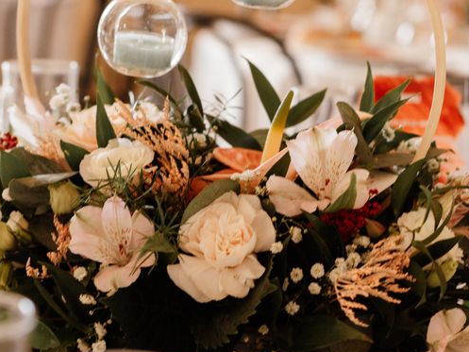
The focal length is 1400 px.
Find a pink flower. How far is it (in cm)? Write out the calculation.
Position in the image: (323, 173)
Edges: (266, 188), (393, 175)
Apparent size = √((393 - 266)² + (188 - 175)²) = 128 px
Actual size ≈ 8.0 cm
Distance from the camera = focal length × actual size / apparent size = 1400 × 8.0 / 128 = 87.5 cm
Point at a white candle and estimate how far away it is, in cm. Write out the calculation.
Position in the image: (142, 52)
Edges: (114, 50), (173, 55)
Apparent size = √((173 - 114)² + (55 - 50)²) = 59 px
Actual size ≈ 4.1 cm
Distance from the camera = focal length × actual size / apparent size = 1400 × 4.1 / 59 = 97.3 cm
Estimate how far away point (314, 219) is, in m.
0.870
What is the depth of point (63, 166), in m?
0.931
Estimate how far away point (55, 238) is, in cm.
89.1
